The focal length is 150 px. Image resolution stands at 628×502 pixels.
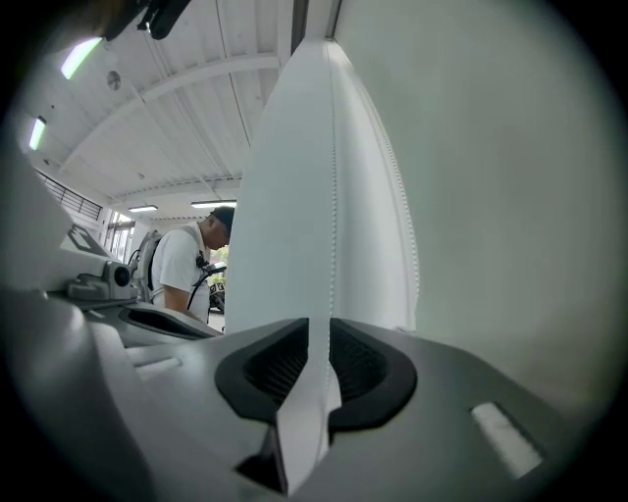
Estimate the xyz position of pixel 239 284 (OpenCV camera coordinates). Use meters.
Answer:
(-0.078, 0.038, 0.140)

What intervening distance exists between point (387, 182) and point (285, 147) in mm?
141

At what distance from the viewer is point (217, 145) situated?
65.97 inches

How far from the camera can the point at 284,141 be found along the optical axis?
17.0 centimetres

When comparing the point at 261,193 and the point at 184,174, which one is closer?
the point at 261,193

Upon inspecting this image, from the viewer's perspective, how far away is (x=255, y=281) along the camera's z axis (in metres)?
0.142

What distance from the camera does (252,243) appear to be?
14.7 cm

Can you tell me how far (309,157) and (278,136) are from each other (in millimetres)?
57

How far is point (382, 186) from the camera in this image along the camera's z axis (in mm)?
172

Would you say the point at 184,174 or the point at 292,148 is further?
the point at 184,174

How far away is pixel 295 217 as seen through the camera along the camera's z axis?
6.07 inches

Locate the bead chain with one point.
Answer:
[334,195]

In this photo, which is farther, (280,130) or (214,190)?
(214,190)

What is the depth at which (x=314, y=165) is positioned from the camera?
16.7cm

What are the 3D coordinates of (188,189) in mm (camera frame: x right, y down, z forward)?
(-2658, -1234, 2425)

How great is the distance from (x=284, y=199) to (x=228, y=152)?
257.2 cm

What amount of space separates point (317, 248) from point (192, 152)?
2.897 metres

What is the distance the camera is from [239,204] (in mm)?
153
